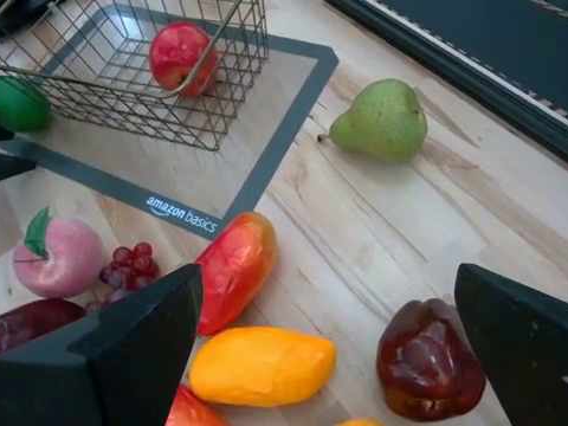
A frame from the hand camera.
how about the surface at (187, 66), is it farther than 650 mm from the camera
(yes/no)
no
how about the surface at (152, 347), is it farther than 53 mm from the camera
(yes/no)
yes
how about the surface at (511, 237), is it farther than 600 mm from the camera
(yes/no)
no
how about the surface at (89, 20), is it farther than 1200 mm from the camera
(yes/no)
no
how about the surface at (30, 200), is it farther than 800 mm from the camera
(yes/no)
no
